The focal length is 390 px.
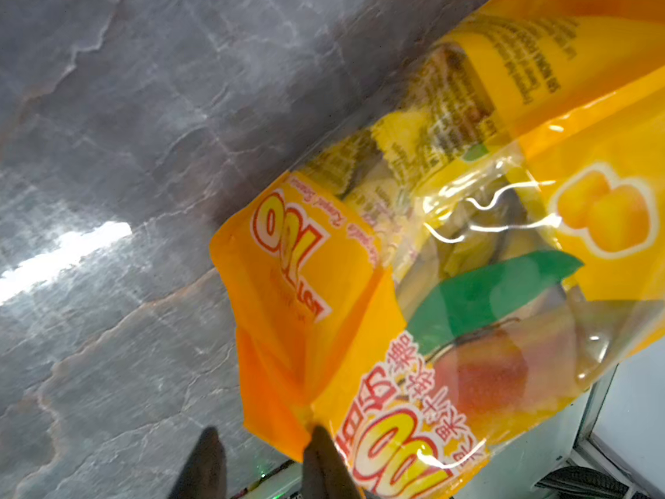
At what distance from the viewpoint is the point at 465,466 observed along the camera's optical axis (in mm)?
138

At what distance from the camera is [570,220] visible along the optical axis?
0.397 ft

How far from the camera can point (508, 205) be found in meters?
0.114

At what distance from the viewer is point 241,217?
123 millimetres

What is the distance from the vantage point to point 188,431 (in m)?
0.173

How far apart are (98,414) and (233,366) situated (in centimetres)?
5.6

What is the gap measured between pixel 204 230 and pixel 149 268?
0.072 ft

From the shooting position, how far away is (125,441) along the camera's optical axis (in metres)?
0.156

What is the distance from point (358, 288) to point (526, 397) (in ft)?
0.244

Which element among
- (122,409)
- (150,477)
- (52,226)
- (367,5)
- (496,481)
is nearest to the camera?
(52,226)

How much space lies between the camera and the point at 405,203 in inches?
4.11

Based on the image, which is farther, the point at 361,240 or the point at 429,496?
the point at 429,496

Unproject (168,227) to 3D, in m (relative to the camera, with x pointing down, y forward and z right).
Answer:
(-0.007, 0.119, -0.053)

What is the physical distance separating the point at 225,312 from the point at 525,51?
0.121 m

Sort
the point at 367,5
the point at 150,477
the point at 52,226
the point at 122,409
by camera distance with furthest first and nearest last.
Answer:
the point at 150,477
the point at 122,409
the point at 367,5
the point at 52,226

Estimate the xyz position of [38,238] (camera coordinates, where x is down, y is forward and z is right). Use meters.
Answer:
(-0.003, 0.099, -0.084)

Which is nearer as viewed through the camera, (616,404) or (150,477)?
(150,477)

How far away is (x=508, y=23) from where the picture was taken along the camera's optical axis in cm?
11.5

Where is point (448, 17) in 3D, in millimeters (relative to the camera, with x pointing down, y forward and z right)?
(-73, 138, 37)

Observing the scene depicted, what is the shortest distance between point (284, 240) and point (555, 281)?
0.260ft

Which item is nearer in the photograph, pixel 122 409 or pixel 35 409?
pixel 35 409

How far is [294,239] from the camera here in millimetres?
106

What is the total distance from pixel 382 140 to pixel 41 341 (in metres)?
0.121
